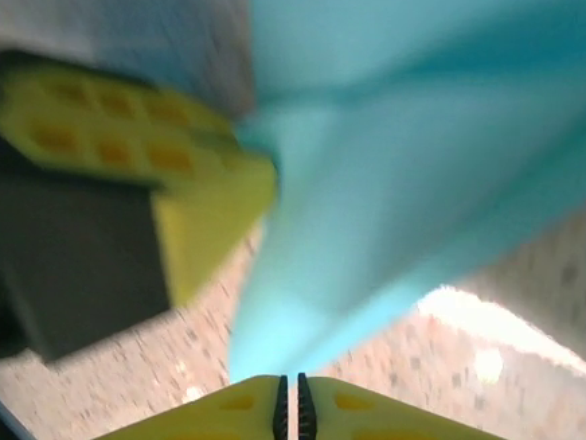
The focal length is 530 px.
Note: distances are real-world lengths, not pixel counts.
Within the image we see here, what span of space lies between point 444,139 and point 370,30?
0.092 ft

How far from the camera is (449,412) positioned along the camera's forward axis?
4.77 inches

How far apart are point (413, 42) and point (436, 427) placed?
2.83 inches

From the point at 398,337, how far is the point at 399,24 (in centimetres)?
7.0

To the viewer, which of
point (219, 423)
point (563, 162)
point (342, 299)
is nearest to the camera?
point (219, 423)

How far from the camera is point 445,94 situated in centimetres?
10.3

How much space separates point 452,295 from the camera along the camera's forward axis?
11.3 centimetres

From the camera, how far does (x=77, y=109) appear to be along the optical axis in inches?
4.44

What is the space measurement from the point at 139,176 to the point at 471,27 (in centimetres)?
6.9

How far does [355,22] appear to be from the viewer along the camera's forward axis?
0.112 meters

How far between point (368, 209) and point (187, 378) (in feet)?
0.349

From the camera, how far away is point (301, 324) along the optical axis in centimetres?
14.5

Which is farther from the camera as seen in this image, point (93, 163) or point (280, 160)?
point (280, 160)

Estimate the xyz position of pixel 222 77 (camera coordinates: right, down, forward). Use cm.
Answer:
(-1.9, -3.9, 14.2)

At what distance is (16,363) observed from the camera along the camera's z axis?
0.310m

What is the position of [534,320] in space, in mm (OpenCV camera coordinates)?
(47, 20, 103)

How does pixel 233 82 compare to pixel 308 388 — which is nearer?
pixel 308 388

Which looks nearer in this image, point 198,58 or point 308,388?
point 308,388

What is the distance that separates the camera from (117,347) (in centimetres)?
22.0

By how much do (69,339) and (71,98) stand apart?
0.177ft

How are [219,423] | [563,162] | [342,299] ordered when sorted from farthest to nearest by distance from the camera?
1. [342,299]
2. [563,162]
3. [219,423]

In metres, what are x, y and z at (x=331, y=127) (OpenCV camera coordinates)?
(0.009, -0.022, 0.123)

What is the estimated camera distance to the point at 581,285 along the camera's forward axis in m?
0.096
